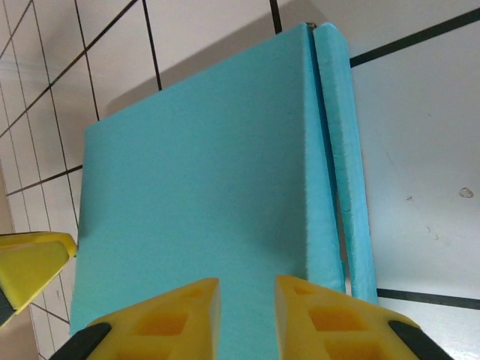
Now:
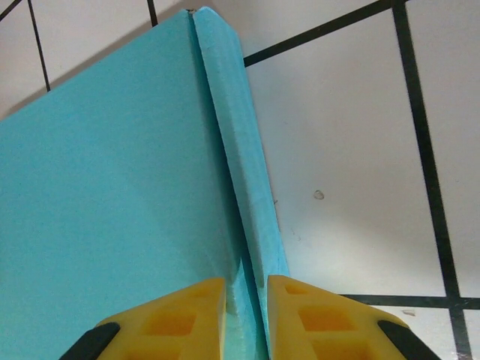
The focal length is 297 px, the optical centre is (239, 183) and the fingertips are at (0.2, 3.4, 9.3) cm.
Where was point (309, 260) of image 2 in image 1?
[445, 261]
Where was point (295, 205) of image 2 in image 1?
[434, 202]
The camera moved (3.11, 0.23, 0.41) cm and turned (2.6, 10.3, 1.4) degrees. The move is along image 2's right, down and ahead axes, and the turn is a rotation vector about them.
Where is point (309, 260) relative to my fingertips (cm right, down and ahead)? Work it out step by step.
Same point in image 1: (445, 261)
Lens distortion: small
Corrected for the turn = (445, 261) rotated by (-2.6, -10.3, -1.4) degrees = (378, 263)
Disparity in x = 378 - 309 = 69 px
Pixels from centre = 378 - 239 = 139 px
Depth = (focal length * move right - pixels from centre * move ahead) / disparity = (297 * 3.11 - 139 * 0.41) / 69 = (923.67 - 56.99) / 69 = 866.68 / 69 = 12.6 cm
Right of the camera = (x - centre x) * depth / focal length = (309 - 239) * 12.6 / 297 = 3.0 cm
Down from the camera = (y - centre y) * depth / focal length = (260 - 183) * 12.6 / 297 = 3.3 cm
Offset = (right, down, depth) - fingertips = (3.0, 3.3, 12.6) - (0.2, 3.4, 9.3) = (2.8, -0.1, 3.3) cm
Between the fingers? no
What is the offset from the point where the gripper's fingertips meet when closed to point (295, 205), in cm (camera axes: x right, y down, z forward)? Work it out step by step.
Same point in image 1: (434, 202)
Lens distortion: small
Corrected for the turn = (434, 202) rotated by (-2.6, -10.3, -1.4) degrees = (366, 209)
Disparity in x = 366 - 295 = 71 px
Pixels from centre = 366 - 239 = 127 px
Depth = (focal length * move right - pixels from centre * move ahead) / disparity = (297 * 3.11 - 127 * 0.41) / 71 = (923.67 - 52.07) / 71 = 871.6 / 71 = 12.3 cm
Right of the camera = (x - centre x) * depth / focal length = (295 - 239) * 12.3 / 297 = 2.3 cm
Down from the camera = (y - centre y) * depth / focal length = (205 - 183) * 12.3 / 297 = 0.9 cm
Offset = (right, down, depth) - fingertips = (2.3, 0.9, 12.3) - (0.2, 3.4, 9.3) = (2.1, -2.5, 3.0) cm
Between the fingers? no
